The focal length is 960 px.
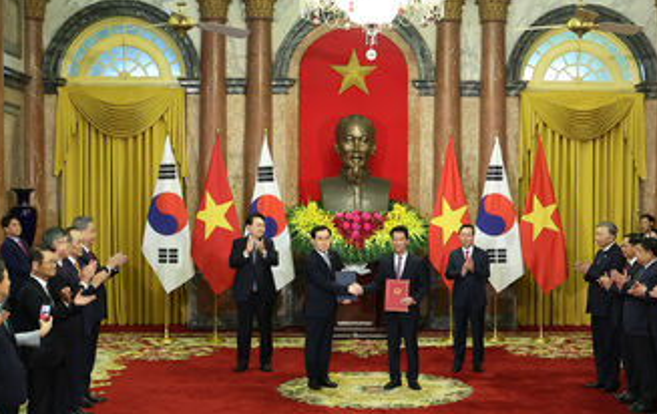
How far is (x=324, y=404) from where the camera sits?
7.72 m

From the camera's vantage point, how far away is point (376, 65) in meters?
12.7

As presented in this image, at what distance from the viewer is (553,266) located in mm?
11139

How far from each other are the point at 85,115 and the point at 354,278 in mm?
5342

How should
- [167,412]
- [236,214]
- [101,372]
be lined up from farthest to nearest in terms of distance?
[236,214] → [101,372] → [167,412]

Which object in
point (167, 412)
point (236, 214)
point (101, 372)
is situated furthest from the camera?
point (236, 214)

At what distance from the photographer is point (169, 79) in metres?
12.6

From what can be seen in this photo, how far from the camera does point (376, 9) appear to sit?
883 cm

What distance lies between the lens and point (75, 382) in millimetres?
6958

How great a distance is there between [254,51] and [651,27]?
5.18 metres

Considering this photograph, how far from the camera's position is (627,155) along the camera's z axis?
12.5 metres

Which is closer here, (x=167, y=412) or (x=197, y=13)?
(x=167, y=412)

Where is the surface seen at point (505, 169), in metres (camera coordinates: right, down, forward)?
(2.17, -0.46, 11.77)

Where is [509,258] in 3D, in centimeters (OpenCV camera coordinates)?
(201, 57, 1063)

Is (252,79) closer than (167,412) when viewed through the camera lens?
No

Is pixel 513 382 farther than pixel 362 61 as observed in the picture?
No

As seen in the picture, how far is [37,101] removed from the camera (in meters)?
12.3

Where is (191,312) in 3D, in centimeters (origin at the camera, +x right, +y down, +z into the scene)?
(-176, 136, 1239)

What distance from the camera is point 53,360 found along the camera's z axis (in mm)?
6155

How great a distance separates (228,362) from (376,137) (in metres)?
4.31

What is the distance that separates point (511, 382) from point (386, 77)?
5290mm

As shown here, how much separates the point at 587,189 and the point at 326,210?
11.3 feet

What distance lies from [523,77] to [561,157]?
1.17 meters
